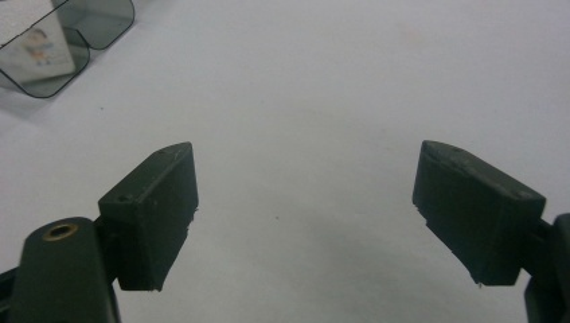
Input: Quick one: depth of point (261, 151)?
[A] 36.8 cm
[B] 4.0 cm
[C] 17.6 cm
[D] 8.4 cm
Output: [C]
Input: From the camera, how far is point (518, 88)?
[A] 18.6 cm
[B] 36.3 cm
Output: [A]
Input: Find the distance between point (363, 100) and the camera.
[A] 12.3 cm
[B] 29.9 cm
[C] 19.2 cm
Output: [C]
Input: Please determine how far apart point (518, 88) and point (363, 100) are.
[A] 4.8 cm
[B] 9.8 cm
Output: [B]
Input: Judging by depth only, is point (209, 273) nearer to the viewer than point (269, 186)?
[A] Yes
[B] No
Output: [A]
